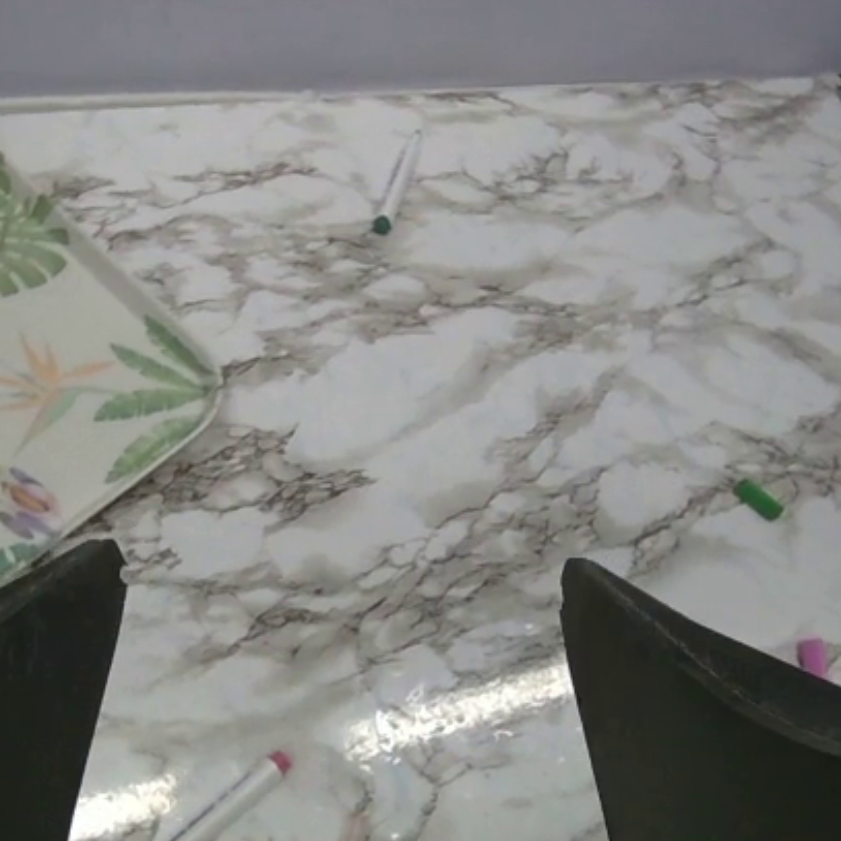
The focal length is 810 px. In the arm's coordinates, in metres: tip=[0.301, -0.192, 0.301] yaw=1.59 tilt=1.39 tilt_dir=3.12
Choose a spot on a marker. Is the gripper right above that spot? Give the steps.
Marker: at (246, 792)
Where the gripper would land: (243, 795)
Gap right in the picture ≈ 0.001 m
Gap up in the picture ≈ 0.002 m
Picture right, in the arm's axes = (cos(yaw), sin(yaw)) = (cos(1.59), sin(1.59)) = (-0.019, 1.000)
Picture up, in the arm's axes = (-sin(yaw), cos(yaw)) = (-1.000, -0.019)
Move = gap right × picture right + gap up × picture up = 0.001 × (-0.019, 1.000) + 0.002 × (-1.000, -0.019) = (-0.002, 0.001) m
New position = tip + move = (0.301, -0.192) + (-0.002, 0.001) = (0.299, -0.191) m
Distance to move = √((-0.002)² + 0.001²) = 0.002 m
Lined up (within 0.02 m)? 0.002 < 0.02, so yes
